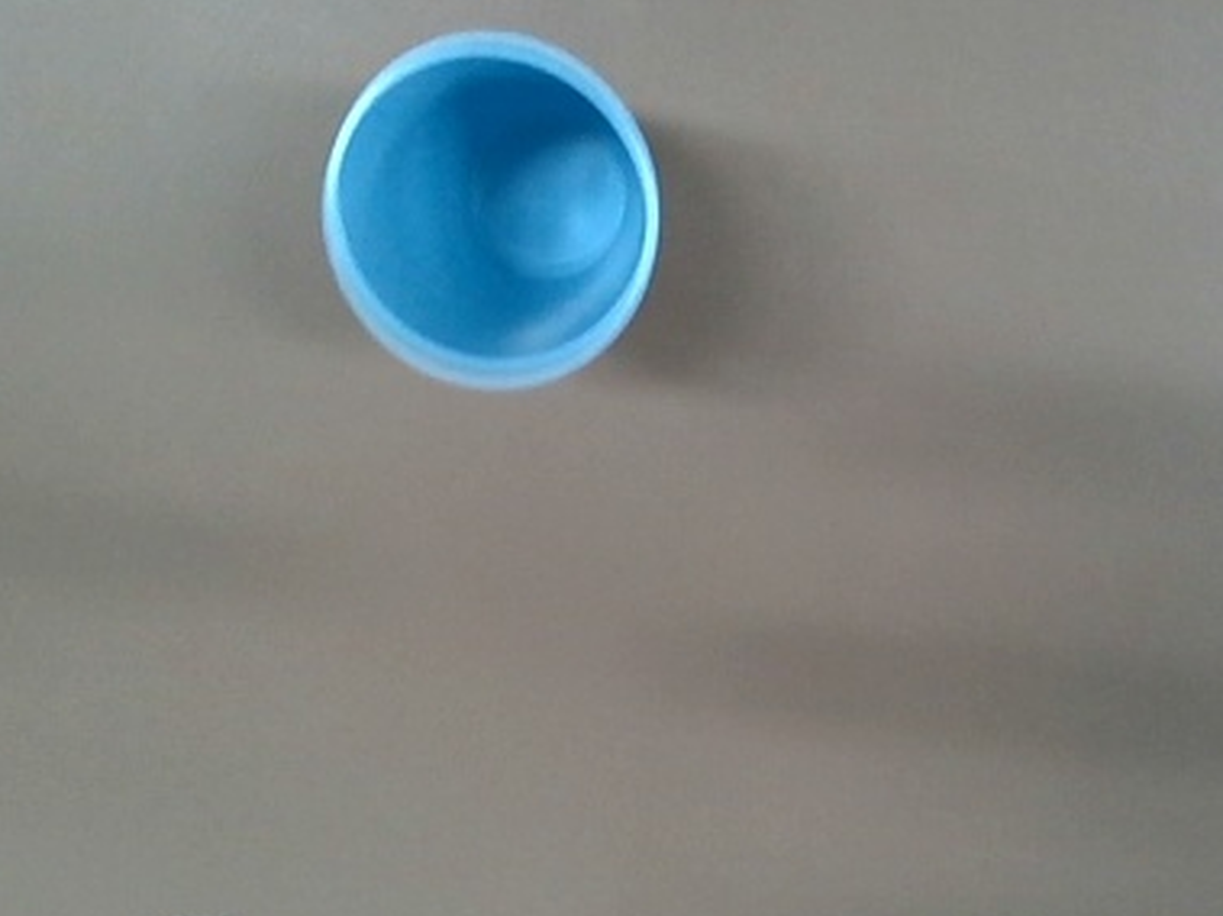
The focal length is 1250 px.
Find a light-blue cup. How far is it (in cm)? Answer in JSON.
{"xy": [488, 191], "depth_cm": 38.6}
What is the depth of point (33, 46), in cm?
37.5
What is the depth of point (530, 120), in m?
0.378
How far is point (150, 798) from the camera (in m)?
0.443
